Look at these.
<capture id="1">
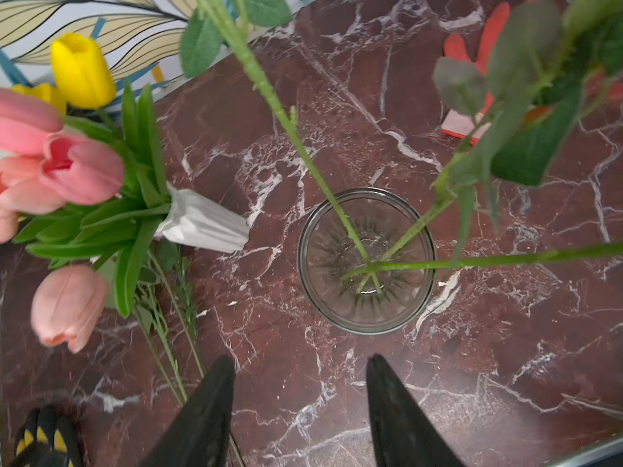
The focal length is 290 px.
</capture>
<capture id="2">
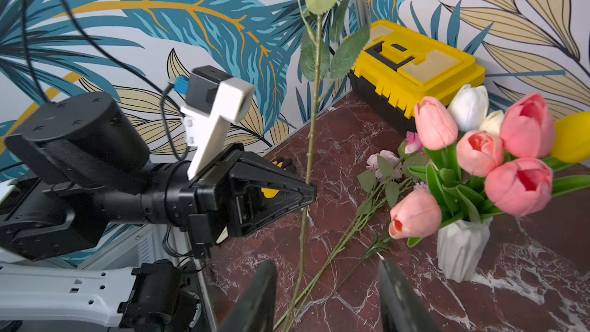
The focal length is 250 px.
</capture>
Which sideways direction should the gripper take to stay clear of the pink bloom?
Left.
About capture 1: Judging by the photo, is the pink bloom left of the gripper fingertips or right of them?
Left.
